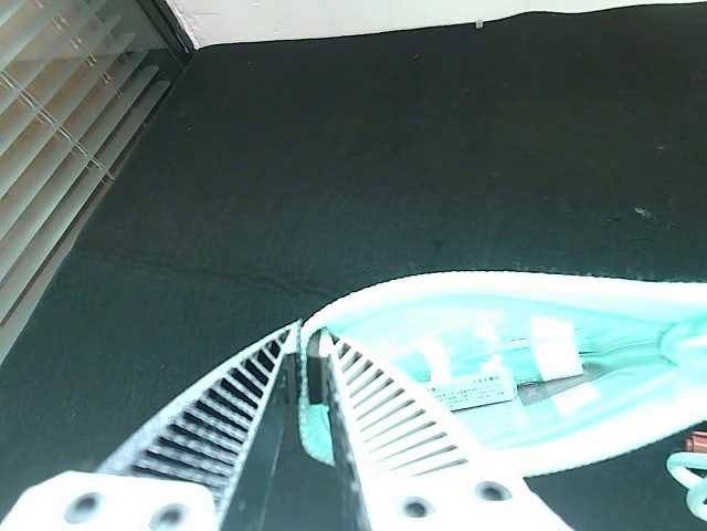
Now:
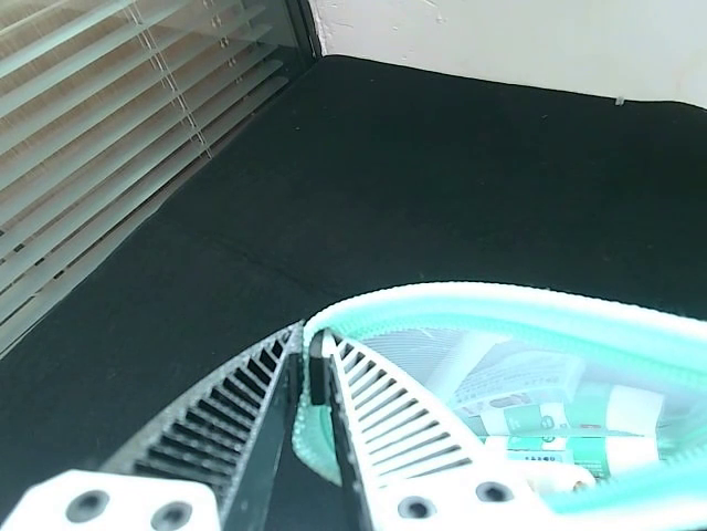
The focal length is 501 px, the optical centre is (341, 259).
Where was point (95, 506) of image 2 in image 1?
on the gripper
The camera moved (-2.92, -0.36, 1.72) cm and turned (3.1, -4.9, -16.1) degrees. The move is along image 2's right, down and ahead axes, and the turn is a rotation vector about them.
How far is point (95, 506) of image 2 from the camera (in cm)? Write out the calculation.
In image 1: it moves with the camera, so can't triangulate
Depth ≈ 6.8 cm
